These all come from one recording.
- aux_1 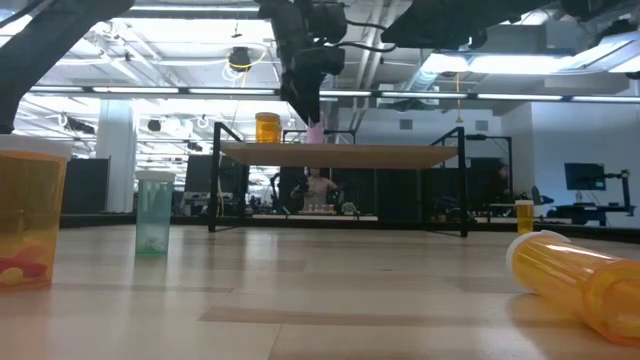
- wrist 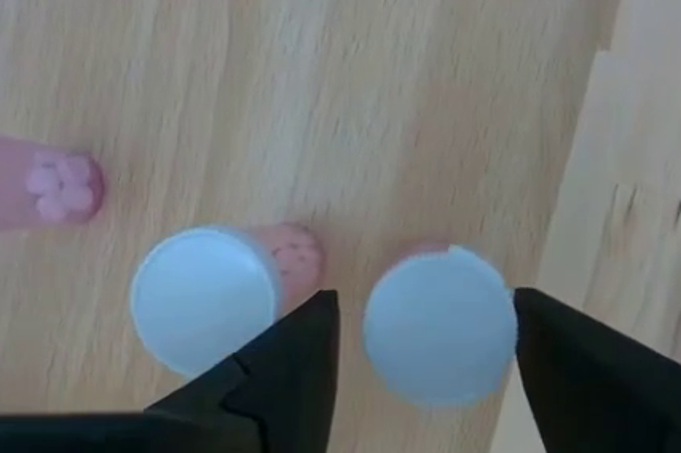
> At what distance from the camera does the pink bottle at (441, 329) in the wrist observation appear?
About 86 mm
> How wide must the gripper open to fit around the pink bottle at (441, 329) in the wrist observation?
About 25 mm
